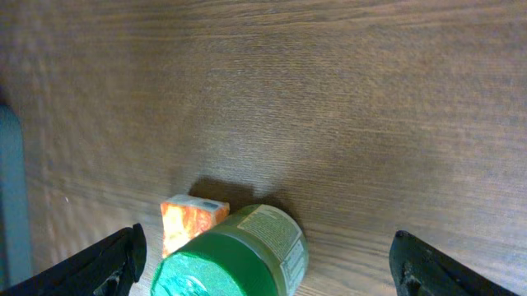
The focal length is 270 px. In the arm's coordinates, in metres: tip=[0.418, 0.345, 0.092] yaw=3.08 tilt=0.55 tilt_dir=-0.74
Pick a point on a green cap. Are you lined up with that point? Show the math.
Green cap: pixel (215, 267)
Where the gripper would land: (323, 185)
Error right in the image: about -0.030 m
Error up in the image: about -0.023 m
Image right, in the arm's axes = (cos(yaw), sin(yaw)) = (cos(3.08), sin(3.08)) = (-0.998, 0.062)
Image up, in the arm's axes = (-sin(yaw), cos(yaw)) = (-0.062, -0.998)
Move = error right * image right + error up * image up = -0.030 * (-0.998, 0.062) + (-0.023) * (-0.062, -0.998) = (0.031, 0.021) m
Target = tip + move = (0.418, 0.345) + (0.031, 0.021) = (0.449, 0.366) m
Distance to move = sqrt(0.031^2 + 0.021^2) = 0.037 m
Lined up (within 0.02 m)? 0.037 >= 0.02, so no
